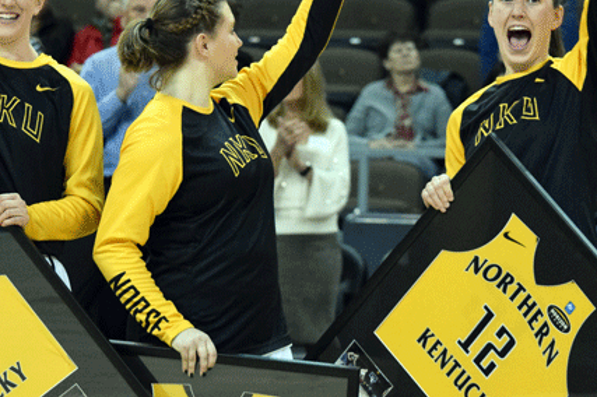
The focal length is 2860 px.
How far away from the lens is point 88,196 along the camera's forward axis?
23.9 feet

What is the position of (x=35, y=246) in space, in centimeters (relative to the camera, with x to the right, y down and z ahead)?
(-65, 12, 705)

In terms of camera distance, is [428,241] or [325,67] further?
[325,67]

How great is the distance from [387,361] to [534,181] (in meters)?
0.62

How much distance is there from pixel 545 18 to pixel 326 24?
23.4 inches

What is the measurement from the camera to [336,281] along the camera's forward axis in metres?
12.0

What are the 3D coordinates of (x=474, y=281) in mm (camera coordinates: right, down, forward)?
(431, 204, 7004)

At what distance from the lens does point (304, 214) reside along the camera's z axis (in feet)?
39.3

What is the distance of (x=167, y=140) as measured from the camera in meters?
6.80

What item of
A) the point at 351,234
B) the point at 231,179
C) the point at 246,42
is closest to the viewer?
the point at 231,179

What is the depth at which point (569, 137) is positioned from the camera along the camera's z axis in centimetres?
718

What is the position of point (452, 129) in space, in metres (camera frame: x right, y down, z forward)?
(0.41, -0.18, 7.62)

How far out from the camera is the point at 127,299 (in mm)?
6683

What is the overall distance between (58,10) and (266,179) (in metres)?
10.6

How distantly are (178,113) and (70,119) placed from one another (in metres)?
0.49

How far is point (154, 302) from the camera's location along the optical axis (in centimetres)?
666

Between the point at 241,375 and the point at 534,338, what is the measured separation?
0.71 meters

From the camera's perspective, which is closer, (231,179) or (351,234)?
(231,179)

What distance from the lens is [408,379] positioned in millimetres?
7056

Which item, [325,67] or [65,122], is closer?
[65,122]

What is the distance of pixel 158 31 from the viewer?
23.2 ft

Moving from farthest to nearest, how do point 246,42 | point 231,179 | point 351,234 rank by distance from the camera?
point 246,42 → point 351,234 → point 231,179

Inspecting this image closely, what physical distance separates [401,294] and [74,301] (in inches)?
33.8
